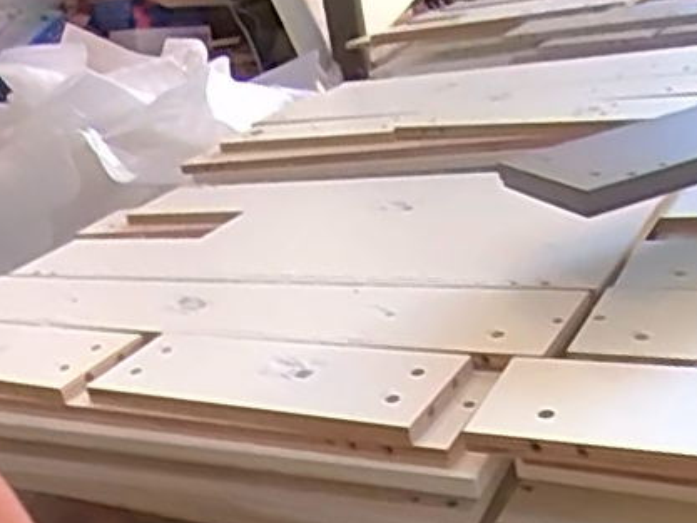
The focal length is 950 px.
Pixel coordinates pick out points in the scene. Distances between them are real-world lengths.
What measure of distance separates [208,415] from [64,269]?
1.622ft

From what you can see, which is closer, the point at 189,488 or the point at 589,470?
the point at 589,470

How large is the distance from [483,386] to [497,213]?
49.1 cm

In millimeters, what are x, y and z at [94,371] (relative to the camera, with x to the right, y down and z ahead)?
(-244, 106, 900)

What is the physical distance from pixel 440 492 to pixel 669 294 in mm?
285

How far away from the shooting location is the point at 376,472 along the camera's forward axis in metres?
0.73

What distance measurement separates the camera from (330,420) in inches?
28.97

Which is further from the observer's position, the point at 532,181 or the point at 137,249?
the point at 137,249

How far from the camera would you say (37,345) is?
1016 mm

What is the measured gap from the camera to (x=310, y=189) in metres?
1.39

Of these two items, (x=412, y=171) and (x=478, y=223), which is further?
(x=412, y=171)

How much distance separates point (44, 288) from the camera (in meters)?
1.16

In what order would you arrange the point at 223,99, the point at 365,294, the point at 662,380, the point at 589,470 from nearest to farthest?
the point at 589,470
the point at 662,380
the point at 365,294
the point at 223,99

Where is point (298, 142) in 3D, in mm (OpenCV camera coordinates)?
(-80, -186, 1504)

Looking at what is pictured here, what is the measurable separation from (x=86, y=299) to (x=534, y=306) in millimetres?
523

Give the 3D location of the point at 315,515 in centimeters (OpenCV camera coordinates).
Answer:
(-2.9, 22.2, 81.8)

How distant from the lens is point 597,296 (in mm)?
845

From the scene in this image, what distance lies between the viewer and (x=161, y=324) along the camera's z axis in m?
1.00

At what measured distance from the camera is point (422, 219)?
1.30 metres

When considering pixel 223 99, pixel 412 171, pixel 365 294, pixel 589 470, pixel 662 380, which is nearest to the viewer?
pixel 589 470

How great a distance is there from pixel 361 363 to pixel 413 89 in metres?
1.05

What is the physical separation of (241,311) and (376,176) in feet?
1.52

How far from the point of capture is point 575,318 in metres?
0.83
